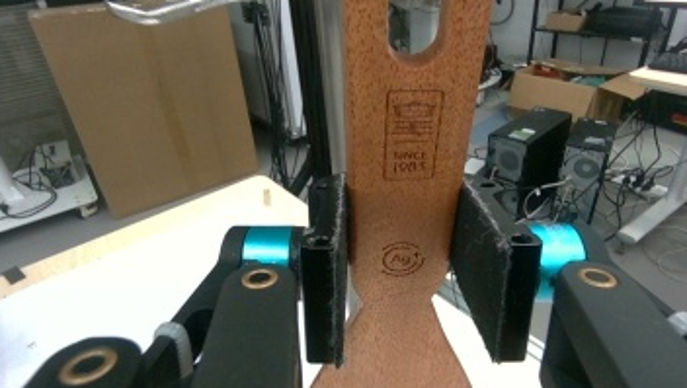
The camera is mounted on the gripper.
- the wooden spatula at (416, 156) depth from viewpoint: 9 cm
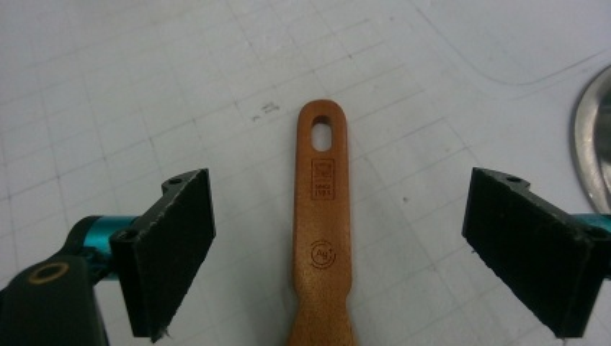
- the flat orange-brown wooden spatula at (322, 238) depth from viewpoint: 13 cm
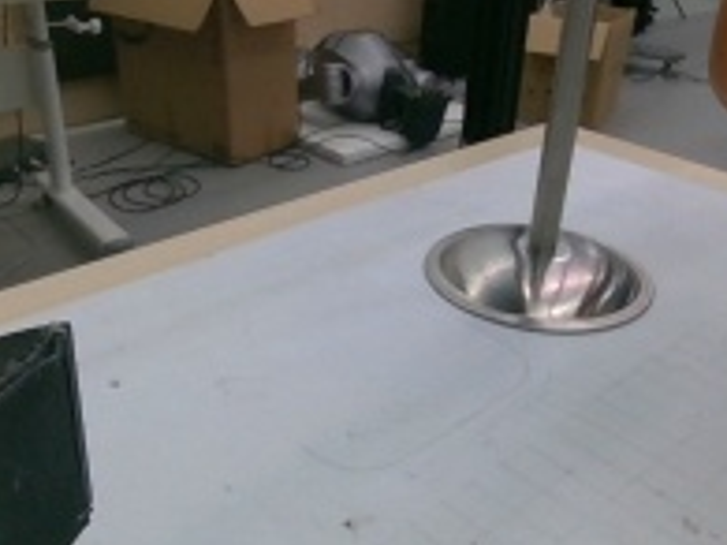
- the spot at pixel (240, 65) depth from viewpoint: 238 cm
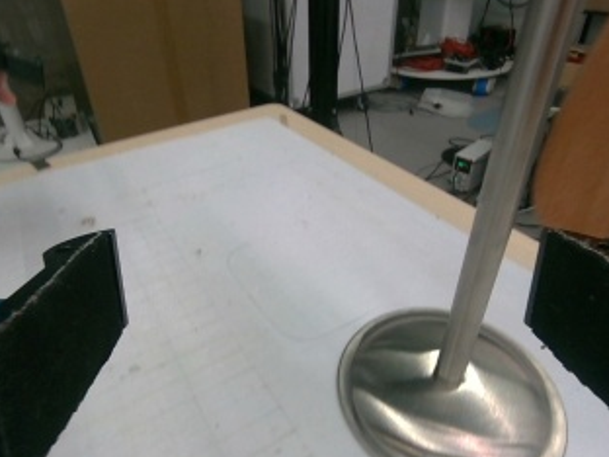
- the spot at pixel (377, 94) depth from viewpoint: 290 cm
